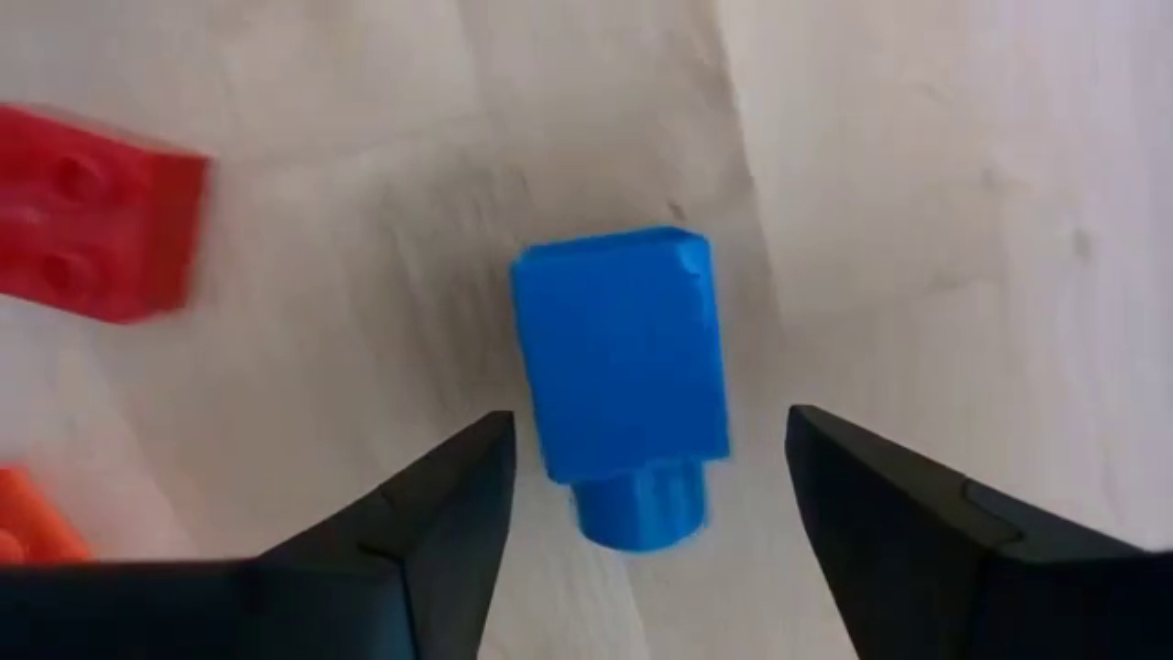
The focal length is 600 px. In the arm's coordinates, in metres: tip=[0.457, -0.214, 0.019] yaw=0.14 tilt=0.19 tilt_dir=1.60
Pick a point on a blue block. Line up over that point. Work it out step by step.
Blue block: at (620, 382)
Going straight down, the gripper lands at: (647, 433)
Offset right in the picture: about -0.006 m
Offset up in the picture: about 0.013 m
Picture right, in the arm's axes = (cos(yaw), sin(yaw)) = (cos(0.14), sin(0.14)) = (0.990, 0.140)
Picture up, in the arm's axes = (-sin(yaw), cos(yaw)) = (-0.140, 0.990)
Move = offset right * picture right + offset up * picture up = -0.006 * (0.990, 0.140) + 0.013 * (-0.140, 0.990) = (-0.008, 0.012) m
New position = tip + move = (0.457, -0.214) + (-0.008, 0.012) = (0.449, -0.202) m
Distance to move = sqrt((-0.008)^2 + 0.012^2) = 0.014 m
Lined up before moving (within 0.02 m)? 0.014 < 0.02, so yes
